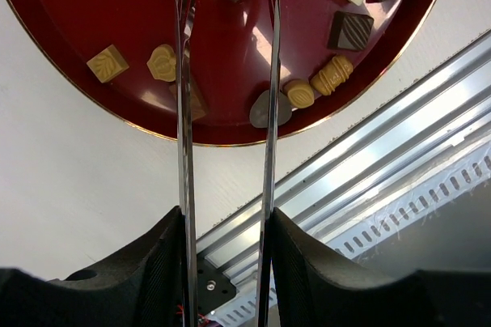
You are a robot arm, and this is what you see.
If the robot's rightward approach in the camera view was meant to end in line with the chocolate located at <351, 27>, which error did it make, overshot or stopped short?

stopped short

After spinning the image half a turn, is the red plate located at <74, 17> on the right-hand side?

yes

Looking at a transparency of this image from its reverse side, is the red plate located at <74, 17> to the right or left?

right

